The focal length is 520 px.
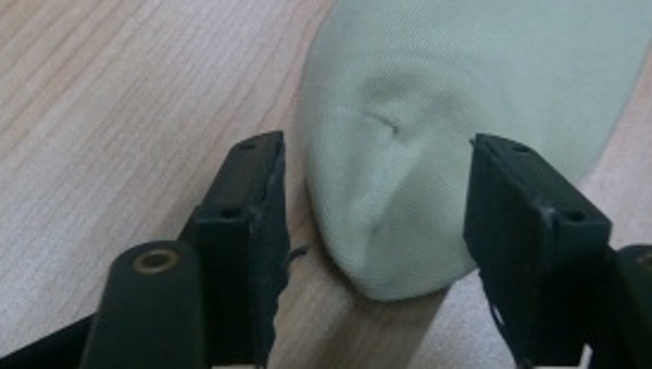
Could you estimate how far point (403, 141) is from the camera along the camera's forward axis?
0.117 meters

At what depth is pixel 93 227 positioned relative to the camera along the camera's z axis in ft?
0.365

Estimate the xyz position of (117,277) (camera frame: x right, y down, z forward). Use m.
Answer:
(-0.026, 0.012, 0.065)

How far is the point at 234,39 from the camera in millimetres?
126

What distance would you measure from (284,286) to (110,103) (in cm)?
5.9

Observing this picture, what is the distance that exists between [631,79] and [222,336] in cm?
11.7

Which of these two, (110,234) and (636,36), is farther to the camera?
(636,36)

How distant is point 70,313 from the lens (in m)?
0.106

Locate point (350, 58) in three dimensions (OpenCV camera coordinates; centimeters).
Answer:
(0.6, -2.8, 11.5)

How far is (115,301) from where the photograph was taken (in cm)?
6.1

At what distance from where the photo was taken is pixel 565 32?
13.0 centimetres

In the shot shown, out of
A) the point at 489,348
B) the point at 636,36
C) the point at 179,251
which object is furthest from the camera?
the point at 636,36

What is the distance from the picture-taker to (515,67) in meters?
0.125

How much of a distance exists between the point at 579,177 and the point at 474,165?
43mm

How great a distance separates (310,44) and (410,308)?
0.068m

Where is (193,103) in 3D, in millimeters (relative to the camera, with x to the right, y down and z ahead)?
(-31, -19, 121)

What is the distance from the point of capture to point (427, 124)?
11.8cm

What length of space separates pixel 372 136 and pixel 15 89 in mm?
82

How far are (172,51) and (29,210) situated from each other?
4.8 centimetres

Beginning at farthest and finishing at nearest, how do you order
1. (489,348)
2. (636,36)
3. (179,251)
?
(636,36) → (489,348) → (179,251)

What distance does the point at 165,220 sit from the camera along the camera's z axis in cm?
11.3

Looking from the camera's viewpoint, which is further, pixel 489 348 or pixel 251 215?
pixel 489 348

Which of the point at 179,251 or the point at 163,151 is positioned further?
the point at 163,151
